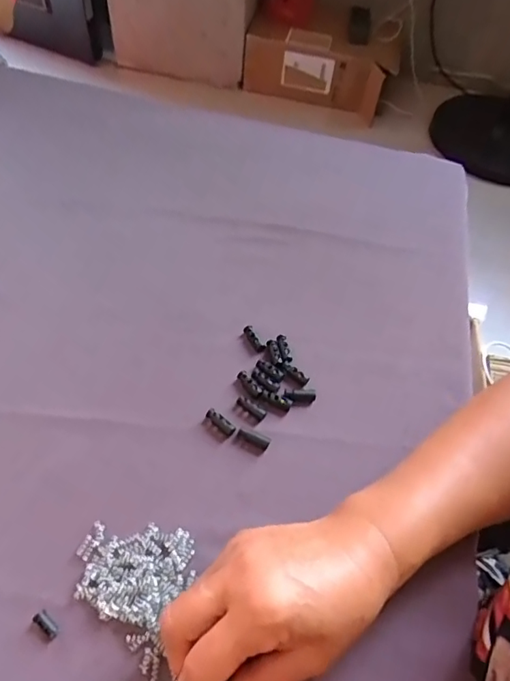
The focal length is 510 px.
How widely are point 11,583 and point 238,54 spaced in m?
1.899

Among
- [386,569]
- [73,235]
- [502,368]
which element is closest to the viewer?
[386,569]

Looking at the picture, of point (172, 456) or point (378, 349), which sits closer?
point (172, 456)

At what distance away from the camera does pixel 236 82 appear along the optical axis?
194.1cm

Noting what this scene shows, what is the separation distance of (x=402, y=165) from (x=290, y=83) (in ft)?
4.961

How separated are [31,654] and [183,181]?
0.438 metres

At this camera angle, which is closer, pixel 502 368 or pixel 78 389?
pixel 78 389

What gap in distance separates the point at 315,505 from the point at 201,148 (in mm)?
404

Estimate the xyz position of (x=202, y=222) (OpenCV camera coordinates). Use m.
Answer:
(-0.055, -0.124, 0.530)

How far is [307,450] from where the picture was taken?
37.9cm

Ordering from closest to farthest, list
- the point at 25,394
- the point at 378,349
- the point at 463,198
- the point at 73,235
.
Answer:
the point at 25,394, the point at 378,349, the point at 73,235, the point at 463,198

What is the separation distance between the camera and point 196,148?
22.11 inches

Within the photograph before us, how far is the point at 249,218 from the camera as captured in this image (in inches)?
20.97

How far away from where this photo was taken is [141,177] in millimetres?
550

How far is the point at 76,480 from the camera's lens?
1.150ft

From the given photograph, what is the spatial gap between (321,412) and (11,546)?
0.233 metres

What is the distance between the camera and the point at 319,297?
18.54 inches

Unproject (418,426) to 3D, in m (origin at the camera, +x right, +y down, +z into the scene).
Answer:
(0.129, 0.068, 0.399)

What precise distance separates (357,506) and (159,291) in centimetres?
25.9

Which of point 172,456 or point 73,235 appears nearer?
point 172,456

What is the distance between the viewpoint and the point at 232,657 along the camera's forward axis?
246 mm

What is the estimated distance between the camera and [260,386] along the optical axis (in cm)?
40.2

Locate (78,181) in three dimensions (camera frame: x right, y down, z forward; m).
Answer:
(-0.194, -0.175, 0.556)
